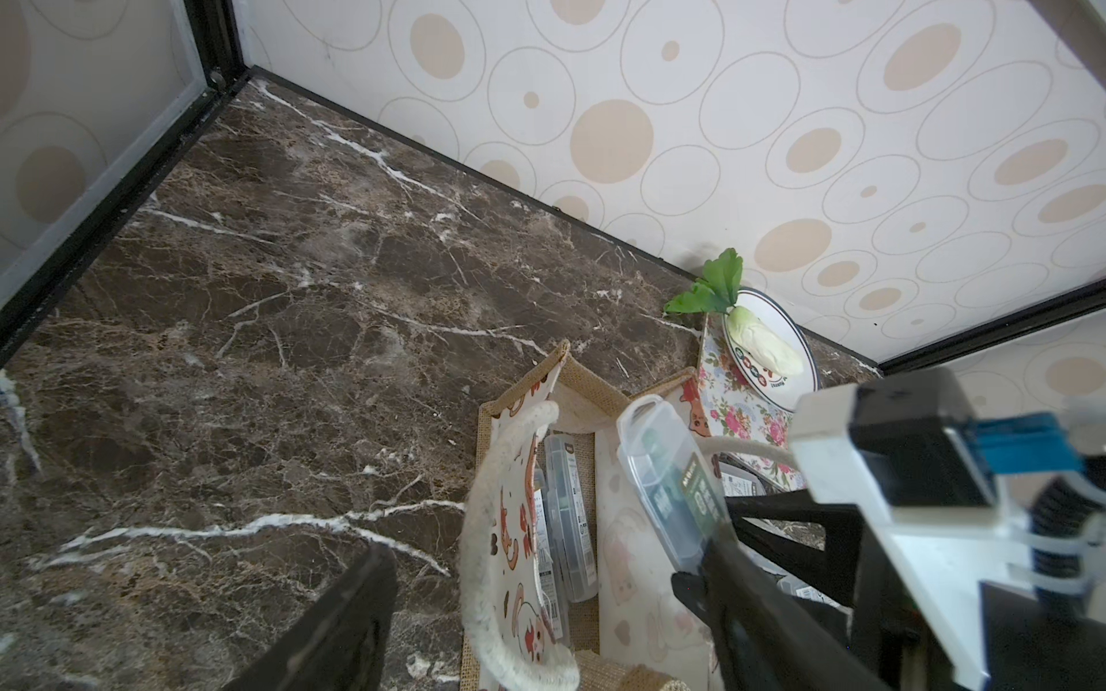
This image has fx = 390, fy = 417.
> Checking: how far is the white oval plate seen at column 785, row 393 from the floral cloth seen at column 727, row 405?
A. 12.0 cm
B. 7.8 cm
A
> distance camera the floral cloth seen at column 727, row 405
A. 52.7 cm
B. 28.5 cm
A
